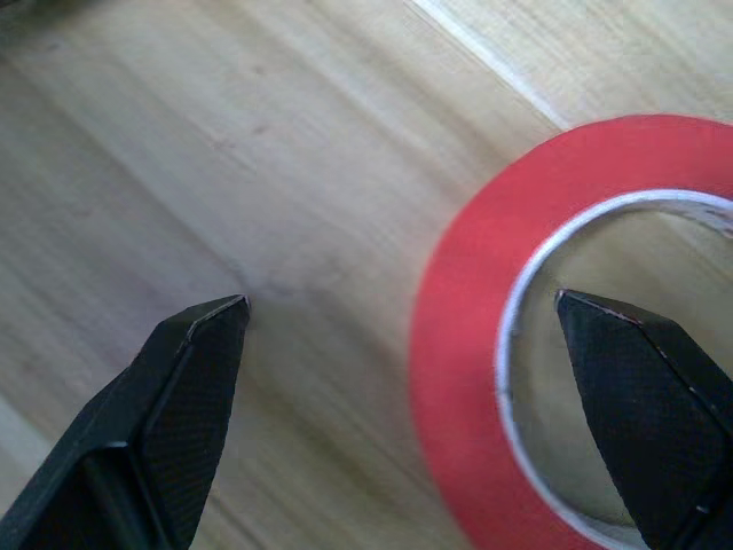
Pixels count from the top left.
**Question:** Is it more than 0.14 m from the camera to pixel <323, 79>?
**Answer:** nope

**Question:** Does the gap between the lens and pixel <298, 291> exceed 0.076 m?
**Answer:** yep

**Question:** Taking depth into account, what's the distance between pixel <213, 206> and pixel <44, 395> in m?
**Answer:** 0.057

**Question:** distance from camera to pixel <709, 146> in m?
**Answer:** 0.107

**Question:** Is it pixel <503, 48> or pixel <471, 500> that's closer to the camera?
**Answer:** pixel <471, 500>

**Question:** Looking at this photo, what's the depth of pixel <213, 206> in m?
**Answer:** 0.107

